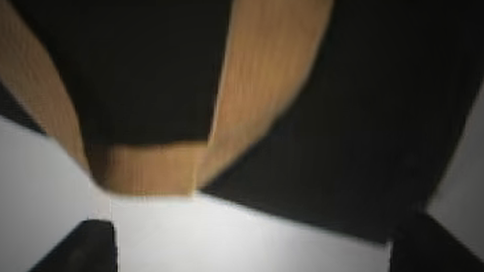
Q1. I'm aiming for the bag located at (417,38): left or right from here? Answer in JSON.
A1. {"estimate": "right"}

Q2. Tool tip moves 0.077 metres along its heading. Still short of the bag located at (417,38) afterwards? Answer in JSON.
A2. {"estimate": true}

